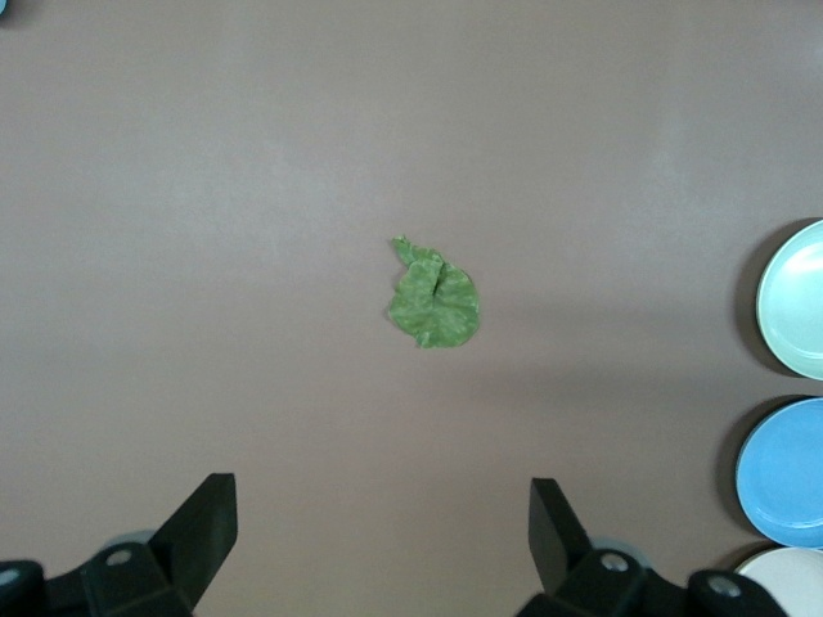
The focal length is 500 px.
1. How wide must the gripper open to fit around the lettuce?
0.098 metres
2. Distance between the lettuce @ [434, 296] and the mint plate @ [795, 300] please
0.440 metres
